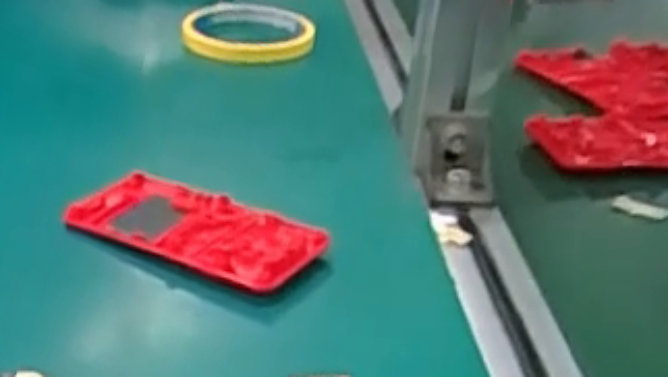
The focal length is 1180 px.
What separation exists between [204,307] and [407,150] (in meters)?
0.176

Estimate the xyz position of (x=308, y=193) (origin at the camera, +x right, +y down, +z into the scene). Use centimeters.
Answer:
(-1.5, 0.3, 68.7)

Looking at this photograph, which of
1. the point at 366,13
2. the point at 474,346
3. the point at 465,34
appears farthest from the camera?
the point at 366,13

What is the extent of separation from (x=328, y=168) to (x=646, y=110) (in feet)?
0.652

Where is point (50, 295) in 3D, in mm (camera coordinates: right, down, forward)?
(-143, 54, 586)

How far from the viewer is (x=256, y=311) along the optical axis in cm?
52.0

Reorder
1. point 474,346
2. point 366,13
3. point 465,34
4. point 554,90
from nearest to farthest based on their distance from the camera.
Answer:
point 474,346 → point 465,34 → point 554,90 → point 366,13

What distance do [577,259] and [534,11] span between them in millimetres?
345

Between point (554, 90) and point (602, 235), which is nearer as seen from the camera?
point (602, 235)

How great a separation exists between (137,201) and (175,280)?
72mm

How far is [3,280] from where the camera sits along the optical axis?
1.972 ft

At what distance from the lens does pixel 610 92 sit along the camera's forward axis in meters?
0.773

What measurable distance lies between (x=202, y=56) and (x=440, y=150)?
0.240m

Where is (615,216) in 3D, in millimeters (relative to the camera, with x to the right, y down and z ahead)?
(151, 15, 652)

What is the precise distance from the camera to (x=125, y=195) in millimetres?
598

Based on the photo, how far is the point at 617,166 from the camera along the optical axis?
0.684m

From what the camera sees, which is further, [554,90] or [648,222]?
[554,90]

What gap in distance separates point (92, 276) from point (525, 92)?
0.332 metres

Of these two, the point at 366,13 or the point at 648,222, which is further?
the point at 366,13

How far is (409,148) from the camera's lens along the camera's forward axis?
0.653 metres

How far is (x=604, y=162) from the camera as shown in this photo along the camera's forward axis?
2.286 feet

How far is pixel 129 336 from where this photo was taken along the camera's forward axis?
0.561m

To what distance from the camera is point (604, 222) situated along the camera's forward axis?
0.656m
